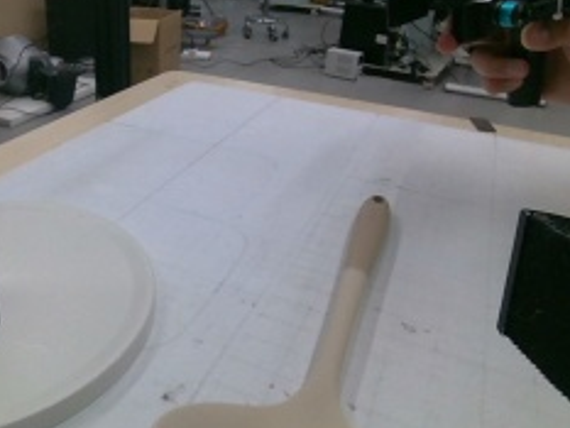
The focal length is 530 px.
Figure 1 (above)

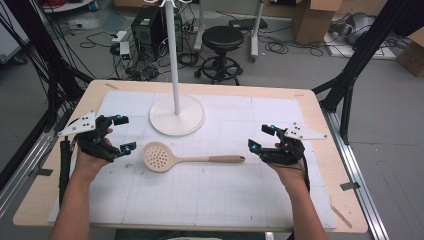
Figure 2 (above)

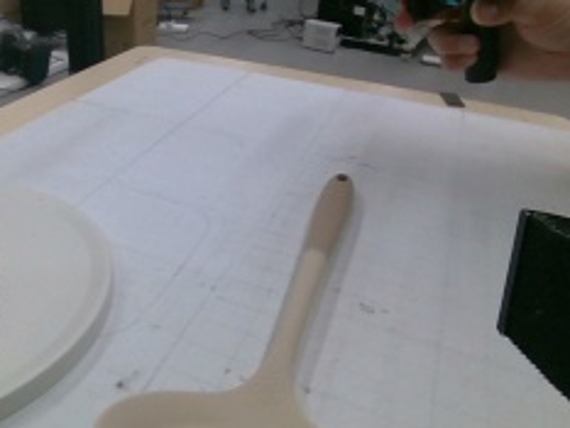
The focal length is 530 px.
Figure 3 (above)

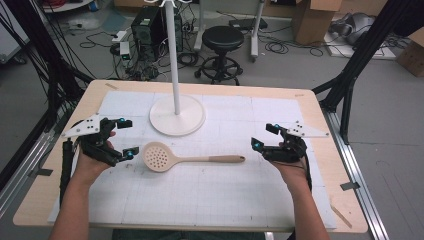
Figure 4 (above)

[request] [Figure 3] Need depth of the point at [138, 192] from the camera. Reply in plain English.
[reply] 15.6 in or so.
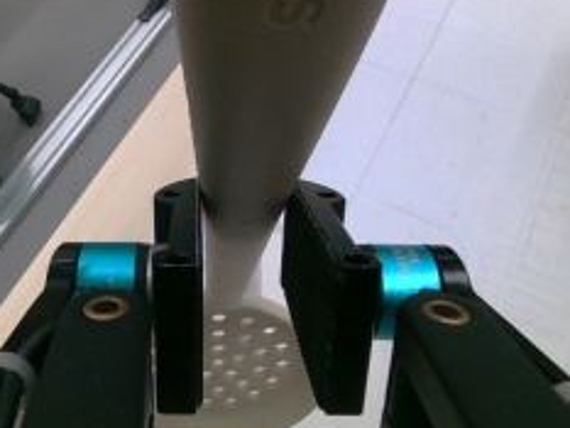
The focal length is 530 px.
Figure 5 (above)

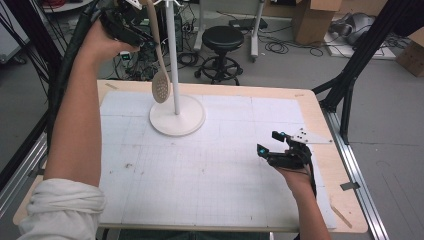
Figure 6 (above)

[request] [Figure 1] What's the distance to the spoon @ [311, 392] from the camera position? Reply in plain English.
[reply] It's 10.5 in away.
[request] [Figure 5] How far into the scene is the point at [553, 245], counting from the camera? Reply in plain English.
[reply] It's roughly 17.7 in from the lens.
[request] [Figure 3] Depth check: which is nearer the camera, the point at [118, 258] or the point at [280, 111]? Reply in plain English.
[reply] The point at [118, 258] is in front.
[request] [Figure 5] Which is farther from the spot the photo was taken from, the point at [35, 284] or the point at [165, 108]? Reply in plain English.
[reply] The more distant is the point at [165, 108].
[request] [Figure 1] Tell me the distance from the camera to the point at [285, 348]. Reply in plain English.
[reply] Roughly 11.6 in.
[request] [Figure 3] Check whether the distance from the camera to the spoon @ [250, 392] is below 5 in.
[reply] no
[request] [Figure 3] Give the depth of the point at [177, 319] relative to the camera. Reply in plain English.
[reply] It's 11.4 in away.
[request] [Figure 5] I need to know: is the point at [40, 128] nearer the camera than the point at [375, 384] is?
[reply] no
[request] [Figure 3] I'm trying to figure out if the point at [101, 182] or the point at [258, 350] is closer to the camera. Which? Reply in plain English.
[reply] The nearer one is the point at [258, 350].
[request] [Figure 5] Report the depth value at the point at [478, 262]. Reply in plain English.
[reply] It's about 17.3 in away.
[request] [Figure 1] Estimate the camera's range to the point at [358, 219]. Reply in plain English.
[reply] About 16.4 in.
